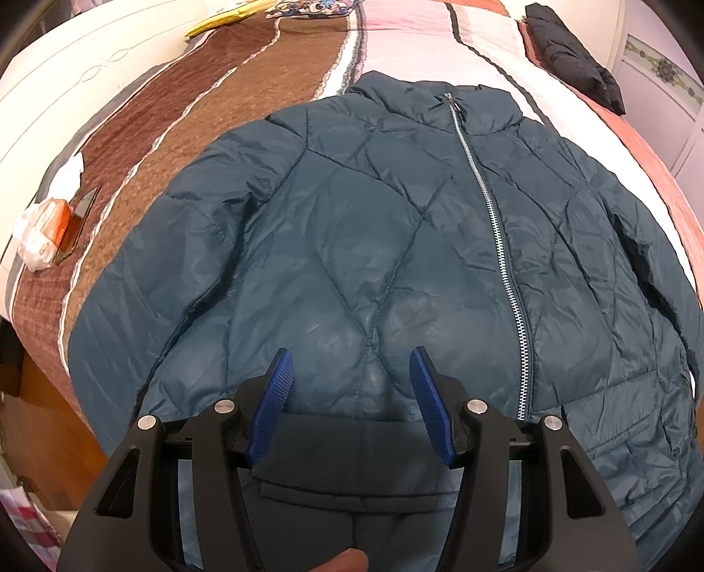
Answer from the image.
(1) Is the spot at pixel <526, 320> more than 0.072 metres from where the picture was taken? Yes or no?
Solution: yes
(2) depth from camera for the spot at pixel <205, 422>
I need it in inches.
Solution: 2.5 inches
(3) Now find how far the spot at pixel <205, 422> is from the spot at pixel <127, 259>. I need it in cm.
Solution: 22.8 centimetres
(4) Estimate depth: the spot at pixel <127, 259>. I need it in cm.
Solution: 19.7 centimetres
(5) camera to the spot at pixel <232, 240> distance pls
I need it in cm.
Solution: 18.7 centimetres
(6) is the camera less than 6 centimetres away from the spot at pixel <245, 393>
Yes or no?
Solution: no
